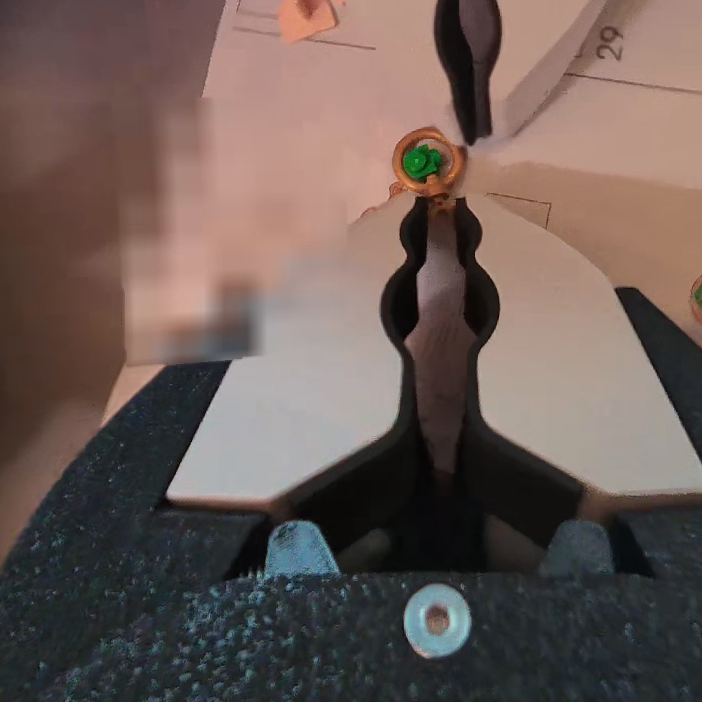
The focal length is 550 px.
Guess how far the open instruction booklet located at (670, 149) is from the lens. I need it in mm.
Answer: 121mm
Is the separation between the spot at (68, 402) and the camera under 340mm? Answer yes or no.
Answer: yes
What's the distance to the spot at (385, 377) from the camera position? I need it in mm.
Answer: 81mm
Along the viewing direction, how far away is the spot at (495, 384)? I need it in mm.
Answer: 78mm
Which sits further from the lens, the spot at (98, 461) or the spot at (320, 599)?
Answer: the spot at (98, 461)
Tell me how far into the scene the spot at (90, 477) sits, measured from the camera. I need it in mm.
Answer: 77mm
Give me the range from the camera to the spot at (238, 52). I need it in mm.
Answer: 158mm
